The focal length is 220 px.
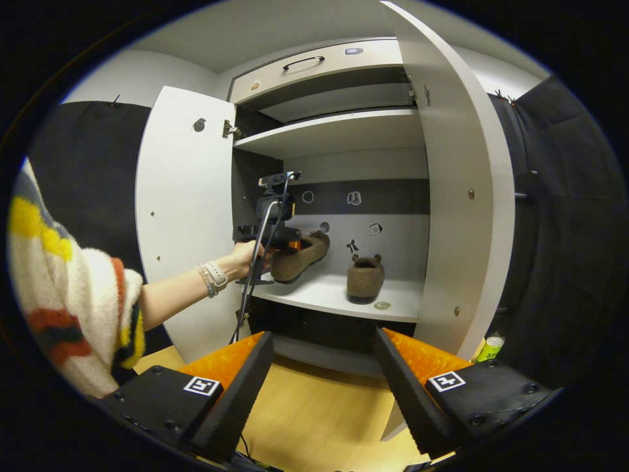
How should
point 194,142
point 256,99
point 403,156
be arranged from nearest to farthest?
point 194,142 < point 256,99 < point 403,156

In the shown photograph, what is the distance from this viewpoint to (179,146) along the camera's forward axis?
14.01 inches

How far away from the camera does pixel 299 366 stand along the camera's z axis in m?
0.541

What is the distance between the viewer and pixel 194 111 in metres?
0.365

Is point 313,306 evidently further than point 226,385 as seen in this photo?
Yes

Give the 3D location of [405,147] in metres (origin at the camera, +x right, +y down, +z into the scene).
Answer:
(0.275, -0.308, 0.547)

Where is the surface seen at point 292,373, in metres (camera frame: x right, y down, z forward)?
(-0.070, 0.471, 0.506)

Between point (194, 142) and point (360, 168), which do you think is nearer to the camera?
point (194, 142)

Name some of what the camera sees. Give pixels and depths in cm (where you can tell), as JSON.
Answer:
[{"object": "green bottle", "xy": [491, 346]}, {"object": "striped sleeve", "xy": [73, 288]}, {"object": "standing shoe", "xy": [365, 278], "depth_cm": 45.8}, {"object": "shelf", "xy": [325, 298], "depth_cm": 47.1}, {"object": "drawer", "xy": [312, 65]}, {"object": "wooden floor", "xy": [312, 419]}]

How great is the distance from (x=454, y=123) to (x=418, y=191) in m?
0.471

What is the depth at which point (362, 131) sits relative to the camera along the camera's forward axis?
44.4 cm

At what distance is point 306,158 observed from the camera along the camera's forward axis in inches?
27.64

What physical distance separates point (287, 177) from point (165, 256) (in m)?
0.313

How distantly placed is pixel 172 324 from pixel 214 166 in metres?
0.443

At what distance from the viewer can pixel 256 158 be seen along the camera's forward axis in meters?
0.609

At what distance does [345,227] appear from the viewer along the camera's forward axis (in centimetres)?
68.0

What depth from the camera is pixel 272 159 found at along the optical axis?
0.684m

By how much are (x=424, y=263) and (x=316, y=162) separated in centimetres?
52.2
